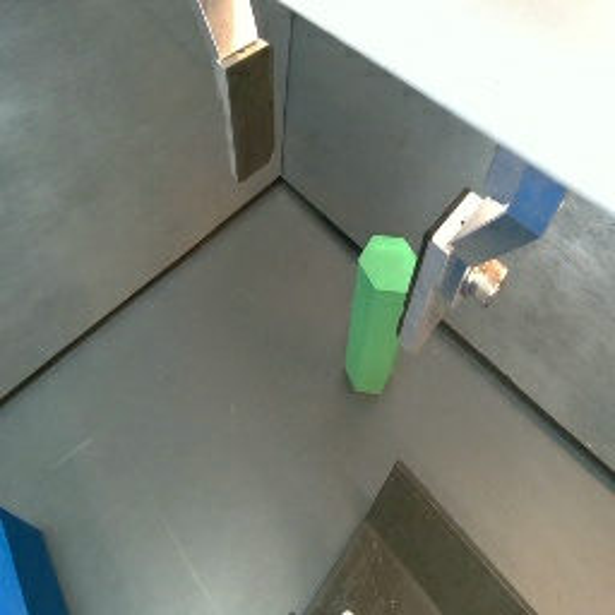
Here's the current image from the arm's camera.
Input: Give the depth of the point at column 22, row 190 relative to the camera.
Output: The point at column 22, row 190 sits about 30.2 cm away.
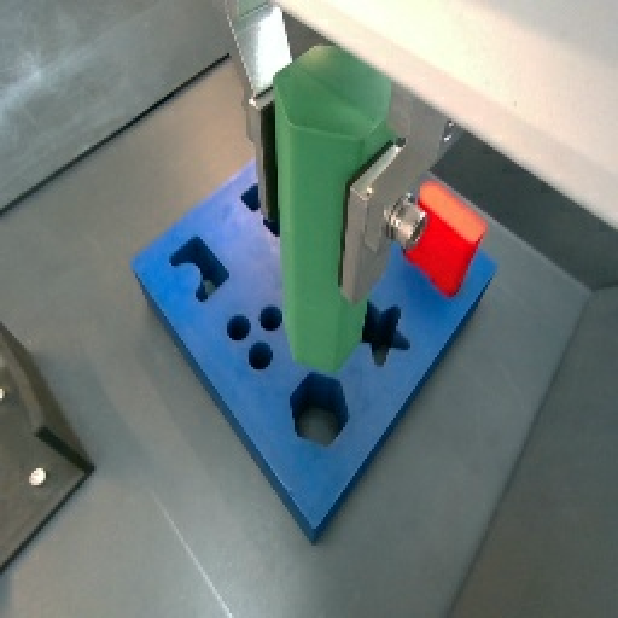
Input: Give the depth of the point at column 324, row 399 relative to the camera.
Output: The point at column 324, row 399 sits about 30.8 cm away.
